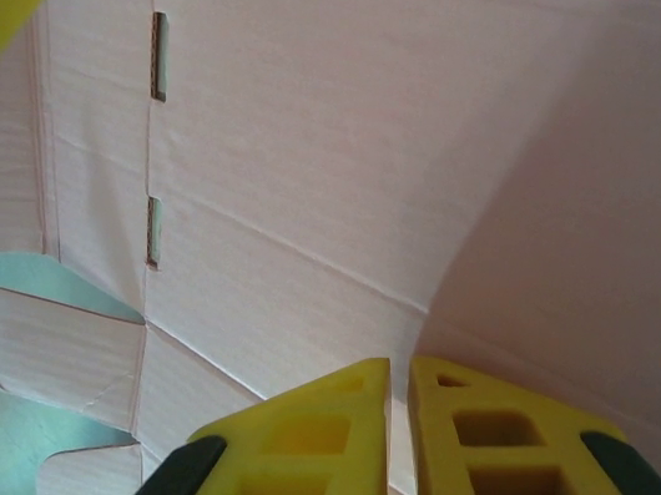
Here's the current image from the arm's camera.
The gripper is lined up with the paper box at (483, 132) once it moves 1.3 centimeters right and 4.7 centimeters up.
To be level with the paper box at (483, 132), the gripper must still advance 0.8 centimeters.
